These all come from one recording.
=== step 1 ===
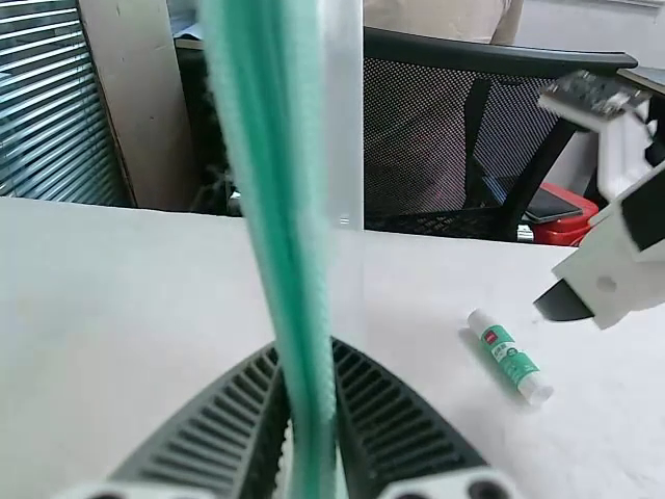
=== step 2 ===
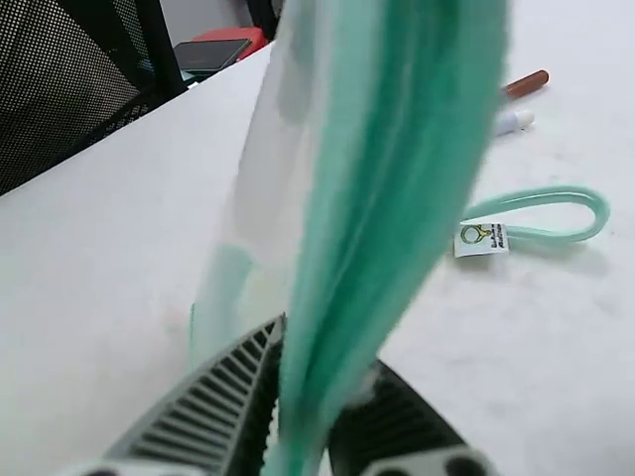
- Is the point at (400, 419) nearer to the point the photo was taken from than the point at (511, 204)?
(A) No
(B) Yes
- (B) Yes
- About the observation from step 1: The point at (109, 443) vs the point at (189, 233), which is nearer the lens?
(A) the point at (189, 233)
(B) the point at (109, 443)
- (B) the point at (109, 443)
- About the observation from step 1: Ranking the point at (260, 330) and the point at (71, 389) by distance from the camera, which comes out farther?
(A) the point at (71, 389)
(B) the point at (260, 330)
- (B) the point at (260, 330)
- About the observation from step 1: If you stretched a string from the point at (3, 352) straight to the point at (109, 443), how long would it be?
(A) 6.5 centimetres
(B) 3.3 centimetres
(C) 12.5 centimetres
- (C) 12.5 centimetres
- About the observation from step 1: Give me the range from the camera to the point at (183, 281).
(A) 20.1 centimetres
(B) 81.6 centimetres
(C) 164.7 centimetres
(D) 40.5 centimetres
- (D) 40.5 centimetres
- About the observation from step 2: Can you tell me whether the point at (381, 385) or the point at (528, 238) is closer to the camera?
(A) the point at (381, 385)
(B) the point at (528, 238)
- (A) the point at (381, 385)
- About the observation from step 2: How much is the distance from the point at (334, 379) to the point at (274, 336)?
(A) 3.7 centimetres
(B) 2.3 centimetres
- (B) 2.3 centimetres
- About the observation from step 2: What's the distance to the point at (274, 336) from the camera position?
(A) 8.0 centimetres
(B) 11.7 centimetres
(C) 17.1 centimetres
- (B) 11.7 centimetres
